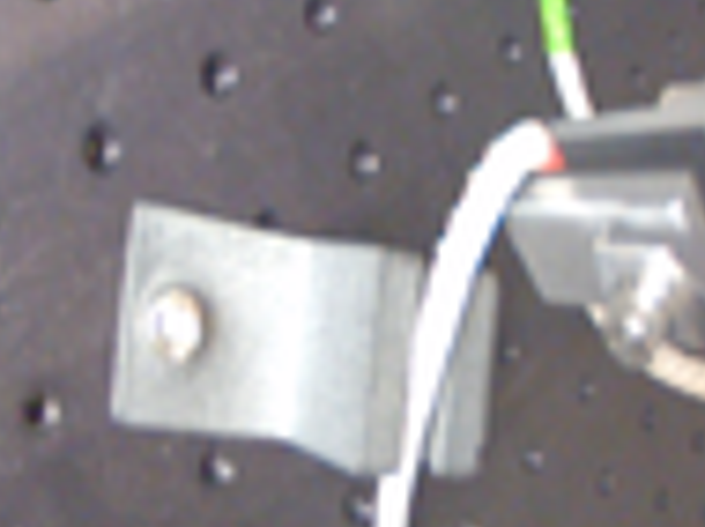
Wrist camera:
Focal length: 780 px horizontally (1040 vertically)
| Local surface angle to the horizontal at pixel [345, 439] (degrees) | 90 |
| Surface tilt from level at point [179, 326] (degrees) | 8 |
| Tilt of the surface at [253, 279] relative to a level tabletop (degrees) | 1 |
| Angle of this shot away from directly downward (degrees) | 35 |
